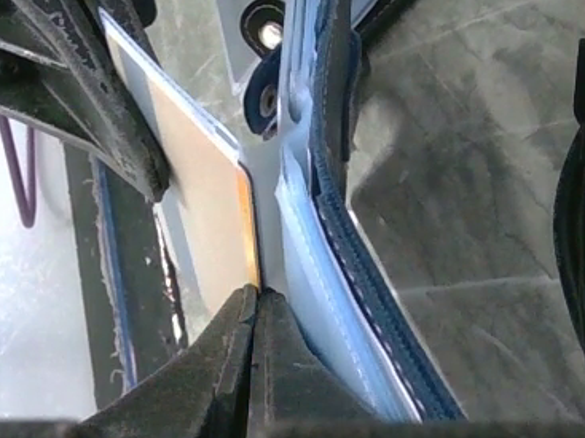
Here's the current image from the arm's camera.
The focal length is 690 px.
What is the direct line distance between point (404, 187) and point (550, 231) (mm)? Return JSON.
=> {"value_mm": 56}
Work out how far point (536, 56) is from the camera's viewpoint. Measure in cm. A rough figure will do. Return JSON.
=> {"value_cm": 18}
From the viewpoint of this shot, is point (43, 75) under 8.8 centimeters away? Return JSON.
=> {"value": false}
